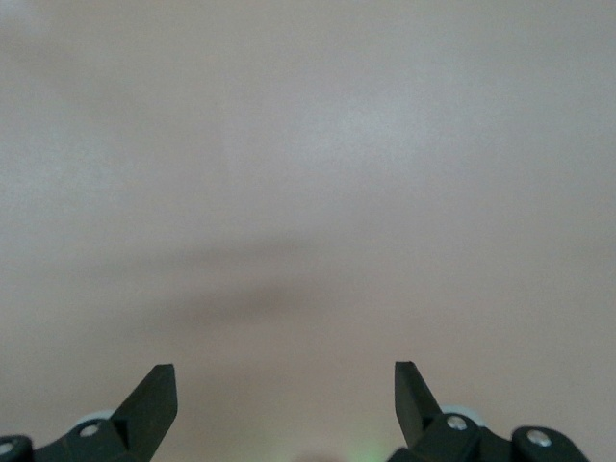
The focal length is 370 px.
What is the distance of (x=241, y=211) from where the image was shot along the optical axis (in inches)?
24.89

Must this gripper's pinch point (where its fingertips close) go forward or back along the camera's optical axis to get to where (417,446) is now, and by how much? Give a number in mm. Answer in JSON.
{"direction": "back", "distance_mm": 76}

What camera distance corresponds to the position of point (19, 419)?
68.4 centimetres

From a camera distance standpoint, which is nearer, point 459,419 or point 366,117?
point 459,419

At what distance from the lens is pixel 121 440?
0.11m

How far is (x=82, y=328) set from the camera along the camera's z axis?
0.66 meters

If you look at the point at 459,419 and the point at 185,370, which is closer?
the point at 459,419

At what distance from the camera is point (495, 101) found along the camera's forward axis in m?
0.60

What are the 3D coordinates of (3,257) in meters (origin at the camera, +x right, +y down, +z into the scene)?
(-0.539, 0.044, 0.647)

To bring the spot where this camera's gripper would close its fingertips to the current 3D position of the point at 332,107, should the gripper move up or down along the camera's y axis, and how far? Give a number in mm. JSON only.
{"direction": "up", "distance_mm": 263}

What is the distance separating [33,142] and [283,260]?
46.3 cm

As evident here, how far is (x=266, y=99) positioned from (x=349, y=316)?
39.2cm

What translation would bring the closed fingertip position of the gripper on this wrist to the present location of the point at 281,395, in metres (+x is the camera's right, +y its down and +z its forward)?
(-0.042, 0.237, 0.514)

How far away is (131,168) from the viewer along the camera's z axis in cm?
62.1

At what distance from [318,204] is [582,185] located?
44.1 cm

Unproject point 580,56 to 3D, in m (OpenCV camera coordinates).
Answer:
(0.426, -0.278, 0.582)

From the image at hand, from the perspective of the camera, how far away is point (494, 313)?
649 millimetres

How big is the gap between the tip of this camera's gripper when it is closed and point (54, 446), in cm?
8.5

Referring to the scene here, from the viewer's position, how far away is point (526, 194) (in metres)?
0.62

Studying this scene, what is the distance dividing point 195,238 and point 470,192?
46.9cm

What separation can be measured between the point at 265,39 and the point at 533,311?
0.64 m

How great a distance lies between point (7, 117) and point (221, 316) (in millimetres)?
485

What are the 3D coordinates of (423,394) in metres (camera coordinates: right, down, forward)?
(0.037, 0.052, 0.119)

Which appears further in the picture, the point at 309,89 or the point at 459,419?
the point at 309,89

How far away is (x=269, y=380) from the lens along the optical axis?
0.67 metres
